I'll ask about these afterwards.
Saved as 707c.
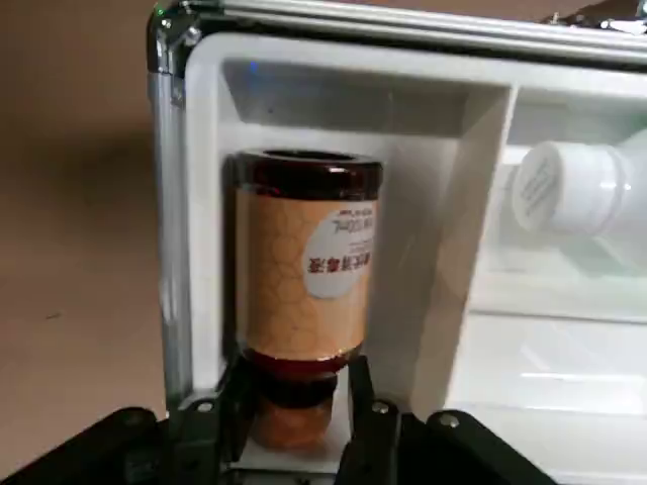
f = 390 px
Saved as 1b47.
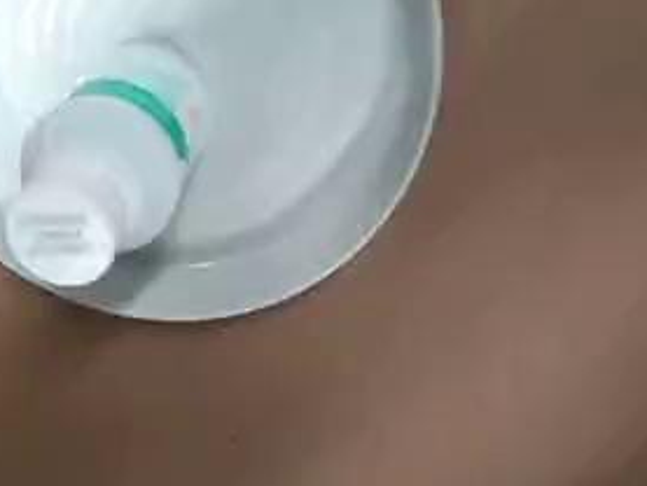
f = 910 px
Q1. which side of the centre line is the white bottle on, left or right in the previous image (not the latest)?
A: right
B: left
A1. A: right

